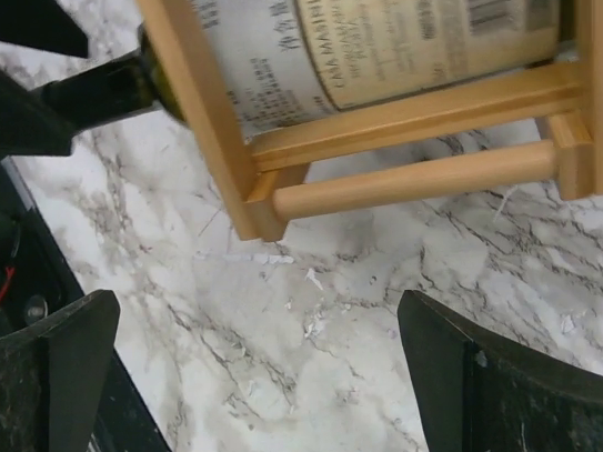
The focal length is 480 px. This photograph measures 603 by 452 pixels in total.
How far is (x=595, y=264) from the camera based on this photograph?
28.0 centimetres

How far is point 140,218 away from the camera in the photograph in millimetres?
412

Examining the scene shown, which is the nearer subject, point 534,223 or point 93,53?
point 534,223

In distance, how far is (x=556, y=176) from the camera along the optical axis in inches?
5.96

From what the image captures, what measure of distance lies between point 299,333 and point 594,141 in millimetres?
239

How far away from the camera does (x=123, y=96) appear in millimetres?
225

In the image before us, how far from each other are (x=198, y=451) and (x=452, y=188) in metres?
0.295

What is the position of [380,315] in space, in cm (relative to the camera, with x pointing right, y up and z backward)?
(5.2, -6.0, -32.0)

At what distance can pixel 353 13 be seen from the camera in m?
0.159

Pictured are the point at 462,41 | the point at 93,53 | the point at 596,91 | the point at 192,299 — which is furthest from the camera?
the point at 93,53

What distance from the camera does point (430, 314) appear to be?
120 millimetres

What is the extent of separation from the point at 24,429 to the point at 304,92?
5.46 inches

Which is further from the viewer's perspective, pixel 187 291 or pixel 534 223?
pixel 187 291

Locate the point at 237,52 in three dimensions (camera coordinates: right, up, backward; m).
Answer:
(-0.024, 0.063, -0.176)

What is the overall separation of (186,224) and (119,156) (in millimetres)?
104

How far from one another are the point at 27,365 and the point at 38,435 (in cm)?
1.6

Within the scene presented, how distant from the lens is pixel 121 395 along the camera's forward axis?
1.282 ft

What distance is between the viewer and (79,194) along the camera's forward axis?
445 millimetres

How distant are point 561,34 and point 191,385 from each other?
326 millimetres

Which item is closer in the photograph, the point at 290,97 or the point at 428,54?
the point at 428,54

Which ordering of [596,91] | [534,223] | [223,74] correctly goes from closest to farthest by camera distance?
[596,91]
[223,74]
[534,223]

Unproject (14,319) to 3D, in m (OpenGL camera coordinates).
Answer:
(-0.278, -0.090, -0.448)

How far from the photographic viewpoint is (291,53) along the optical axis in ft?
0.559
